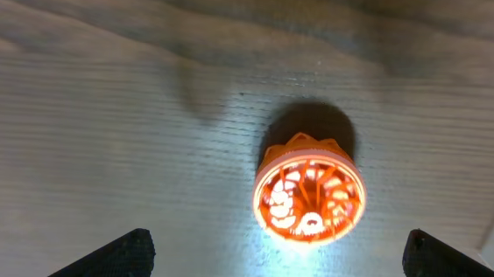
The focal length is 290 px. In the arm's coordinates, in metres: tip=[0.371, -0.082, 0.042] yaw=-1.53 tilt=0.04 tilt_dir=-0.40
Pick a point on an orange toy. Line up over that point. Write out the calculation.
Orange toy: pixel (309, 195)
Where the gripper would land: (269, 193)
Offset right in the picture: about 0.017 m
Offset up in the picture: about 0.000 m
Picture right, in the arm's axes = (cos(yaw), sin(yaw)) = (cos(-1.53), sin(-1.53)) = (0.041, -0.999)
Picture up, in the arm's axes = (-sin(yaw), cos(yaw)) = (0.999, 0.041)
Move = offset right * picture right + offset up * picture up = 0.017 * (0.041, -0.999) + 0.000 * (0.999, 0.041) = (0.001, -0.017) m
Goal = tip + move = (0.371, -0.082) + (0.001, -0.017) = (0.372, -0.099) m
Length of the move = sqrt(0.001^2 + (-0.017)^2) = 0.017 m
Lined up to begin with (within 0.02 m)? 0.017 < 0.02, so yes
